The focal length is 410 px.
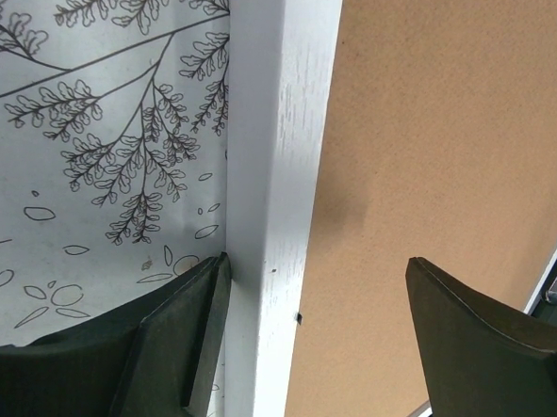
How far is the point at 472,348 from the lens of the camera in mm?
81

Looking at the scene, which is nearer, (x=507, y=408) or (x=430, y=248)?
(x=507, y=408)

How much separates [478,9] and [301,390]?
203 mm

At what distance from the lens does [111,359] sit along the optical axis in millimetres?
69

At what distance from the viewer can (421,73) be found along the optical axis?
151 millimetres

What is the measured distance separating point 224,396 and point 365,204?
114mm

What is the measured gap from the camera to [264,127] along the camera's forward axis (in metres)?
0.11

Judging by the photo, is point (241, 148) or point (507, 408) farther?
point (241, 148)

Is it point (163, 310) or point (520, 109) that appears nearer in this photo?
point (163, 310)

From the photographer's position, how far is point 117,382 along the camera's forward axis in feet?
0.23

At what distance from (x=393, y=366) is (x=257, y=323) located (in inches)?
6.56

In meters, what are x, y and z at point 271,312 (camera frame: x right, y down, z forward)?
(-0.002, 0.039, 0.153)

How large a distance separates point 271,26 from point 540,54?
0.16 m

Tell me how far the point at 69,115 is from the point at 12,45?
0.058 feet

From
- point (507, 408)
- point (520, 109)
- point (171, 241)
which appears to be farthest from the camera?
point (520, 109)

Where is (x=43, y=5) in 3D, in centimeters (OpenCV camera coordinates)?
(-4.9, -4.3, 9.1)

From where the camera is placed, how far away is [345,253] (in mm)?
182

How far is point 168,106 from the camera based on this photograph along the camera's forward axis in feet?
0.38

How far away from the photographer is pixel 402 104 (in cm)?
15.4

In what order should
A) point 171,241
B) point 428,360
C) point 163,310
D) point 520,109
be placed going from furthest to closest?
point 520,109 → point 171,241 → point 428,360 → point 163,310

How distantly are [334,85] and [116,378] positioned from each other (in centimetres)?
10.3

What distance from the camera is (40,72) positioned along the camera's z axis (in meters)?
0.10

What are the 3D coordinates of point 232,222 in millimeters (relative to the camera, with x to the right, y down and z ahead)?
(-16, 5, 144)
